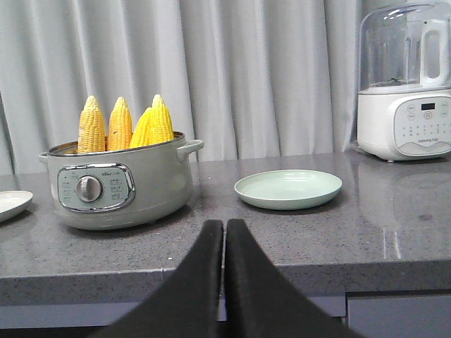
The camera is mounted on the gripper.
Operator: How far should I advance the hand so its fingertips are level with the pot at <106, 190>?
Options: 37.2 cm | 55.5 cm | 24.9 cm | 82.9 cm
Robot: 37.2 cm
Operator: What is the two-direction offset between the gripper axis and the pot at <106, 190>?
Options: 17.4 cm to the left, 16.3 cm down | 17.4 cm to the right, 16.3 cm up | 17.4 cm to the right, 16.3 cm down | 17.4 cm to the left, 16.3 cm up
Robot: 17.4 cm to the left, 16.3 cm down
